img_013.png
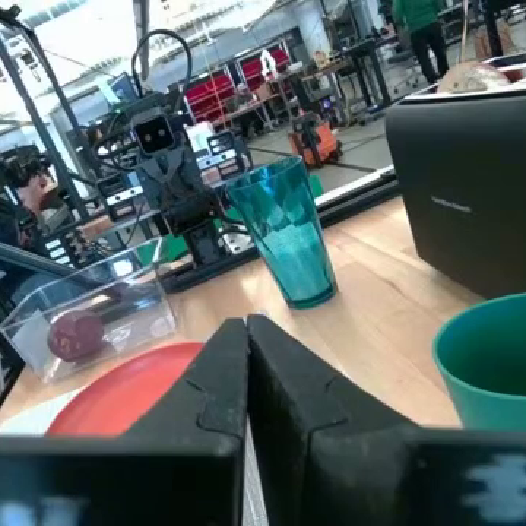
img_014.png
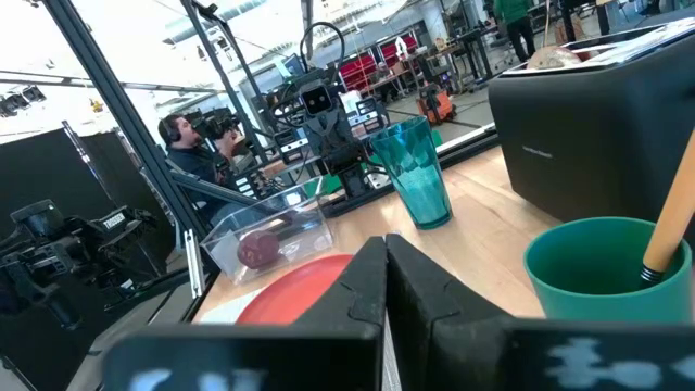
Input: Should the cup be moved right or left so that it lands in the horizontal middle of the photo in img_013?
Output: left
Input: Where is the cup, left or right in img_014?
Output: right
